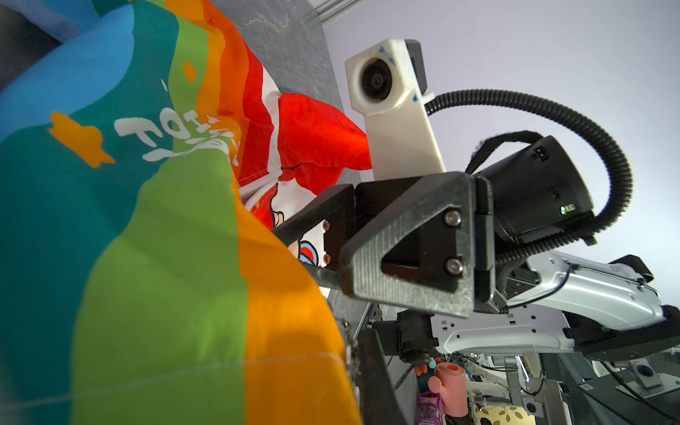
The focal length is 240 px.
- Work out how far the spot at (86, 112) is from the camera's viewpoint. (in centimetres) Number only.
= 11.4
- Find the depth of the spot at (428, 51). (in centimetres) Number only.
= 65.4
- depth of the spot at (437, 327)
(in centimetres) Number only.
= 43.7
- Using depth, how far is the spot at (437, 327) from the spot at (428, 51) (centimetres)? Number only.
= 64.9
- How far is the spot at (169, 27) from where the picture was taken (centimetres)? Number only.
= 17.8
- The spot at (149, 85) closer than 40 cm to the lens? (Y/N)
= Y
